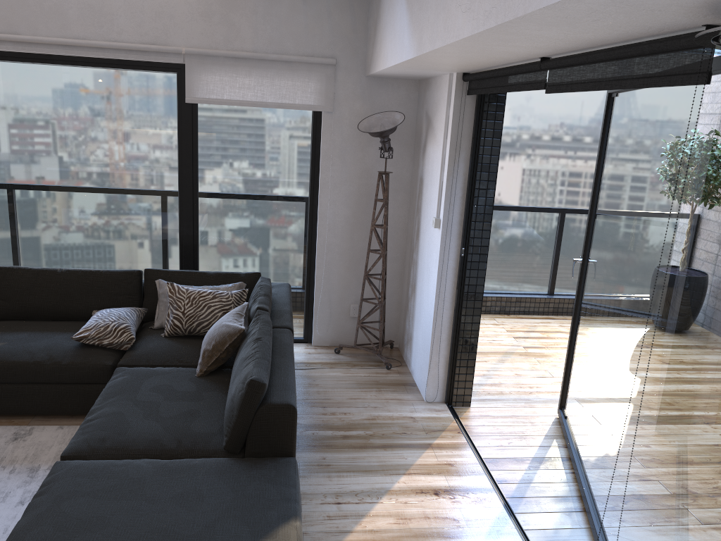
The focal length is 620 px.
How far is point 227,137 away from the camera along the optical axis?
4.53 metres

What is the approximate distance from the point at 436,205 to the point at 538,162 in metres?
38.4

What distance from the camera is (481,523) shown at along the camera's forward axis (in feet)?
9.47

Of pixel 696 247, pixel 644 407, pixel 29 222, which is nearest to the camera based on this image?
pixel 696 247

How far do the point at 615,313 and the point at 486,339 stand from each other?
8.20 feet

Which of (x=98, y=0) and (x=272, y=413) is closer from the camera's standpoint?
(x=272, y=413)

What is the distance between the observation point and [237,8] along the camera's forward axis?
423 cm

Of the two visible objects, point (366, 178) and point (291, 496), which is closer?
point (291, 496)

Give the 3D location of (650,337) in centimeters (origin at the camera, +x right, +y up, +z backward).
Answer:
(112, -22, -240)

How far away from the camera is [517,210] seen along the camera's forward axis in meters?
5.98

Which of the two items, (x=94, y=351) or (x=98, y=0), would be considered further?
(x=98, y=0)

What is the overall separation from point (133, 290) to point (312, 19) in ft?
7.27

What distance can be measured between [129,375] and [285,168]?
1.99 metres

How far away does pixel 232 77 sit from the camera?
433 centimetres

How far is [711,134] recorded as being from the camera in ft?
6.58

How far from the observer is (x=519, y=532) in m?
2.84

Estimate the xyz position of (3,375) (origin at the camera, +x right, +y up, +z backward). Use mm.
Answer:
(-1971, -525, -3450)

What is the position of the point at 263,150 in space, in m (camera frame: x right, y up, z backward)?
(-0.71, 0.95, -4.58)

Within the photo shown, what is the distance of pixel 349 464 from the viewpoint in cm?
330

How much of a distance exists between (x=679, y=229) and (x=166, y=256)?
3588mm

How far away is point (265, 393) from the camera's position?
2.68 metres

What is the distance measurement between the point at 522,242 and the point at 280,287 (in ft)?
9.17

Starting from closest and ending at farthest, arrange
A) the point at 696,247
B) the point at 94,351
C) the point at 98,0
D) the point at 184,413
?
the point at 696,247
the point at 184,413
the point at 94,351
the point at 98,0
